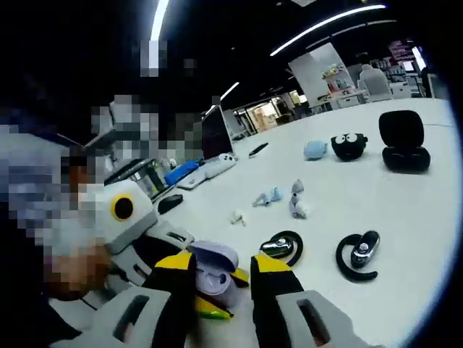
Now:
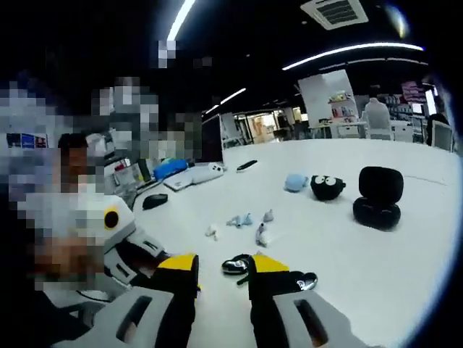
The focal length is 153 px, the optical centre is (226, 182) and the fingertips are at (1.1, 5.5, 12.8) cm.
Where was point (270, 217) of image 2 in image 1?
[300, 187]
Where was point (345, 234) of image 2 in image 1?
[384, 186]
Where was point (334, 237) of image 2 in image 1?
[374, 191]
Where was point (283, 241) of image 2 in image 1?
[322, 208]
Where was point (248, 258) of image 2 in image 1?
[288, 235]
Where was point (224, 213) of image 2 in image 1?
[247, 196]
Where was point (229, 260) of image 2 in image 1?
[267, 242]
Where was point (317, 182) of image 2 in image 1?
[339, 142]
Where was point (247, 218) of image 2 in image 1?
[275, 193]
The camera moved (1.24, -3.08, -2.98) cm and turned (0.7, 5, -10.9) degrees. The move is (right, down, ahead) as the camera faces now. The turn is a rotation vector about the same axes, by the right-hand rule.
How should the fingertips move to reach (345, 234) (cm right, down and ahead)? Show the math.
Match in image 1: (384, 186)
Lens distortion: too large to triangulate
Depth by eye ≈ 15.4 cm
Right of the camera ≈ 16.3 cm
Down from the camera ≈ 7.1 cm
From the fingertips = (right, down, depth) - fingertips = (16.3, 7.1, 15.4) - (1.1, 5.5, 12.8) = (15.2, 1.6, 2.6) cm
Is that point where the fingertips would close? no
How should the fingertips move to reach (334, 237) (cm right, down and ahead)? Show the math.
Match in image 1: (374, 191)
Lens distortion: too large to triangulate
Depth by eye ≈ 16.0 cm
Right of the camera ≈ 14.7 cm
Down from the camera ≈ 7.4 cm
From the fingertips = (right, down, depth) - fingertips = (14.7, 7.4, 16.0) - (1.1, 5.5, 12.8) = (13.6, 1.9, 3.2) cm
Is that point where the fingertips would close? no
